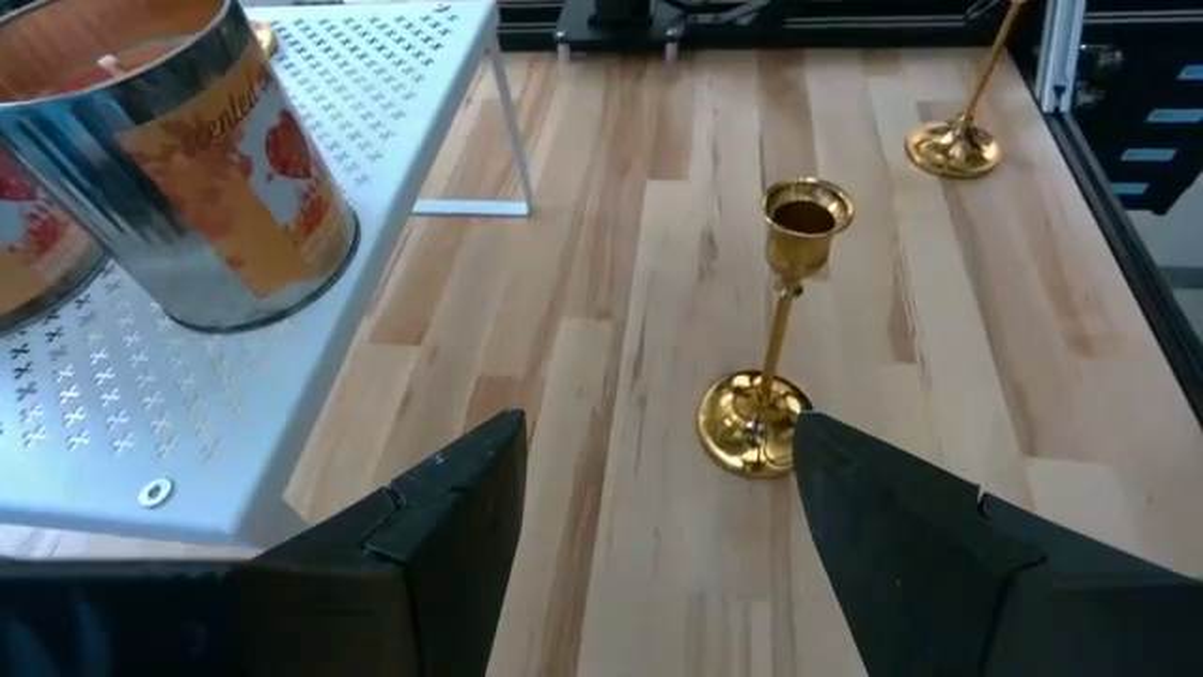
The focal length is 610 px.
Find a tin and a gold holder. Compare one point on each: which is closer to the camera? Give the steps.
Tin: pixel (153, 125), depth ≈ 16.4 cm
Gold holder: pixel (754, 405), depth ≈ 33.5 cm
Depths: 16.4 < 33.5
Answer: tin
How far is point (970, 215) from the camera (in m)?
0.433
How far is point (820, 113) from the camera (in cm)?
51.9
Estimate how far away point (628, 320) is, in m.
0.400
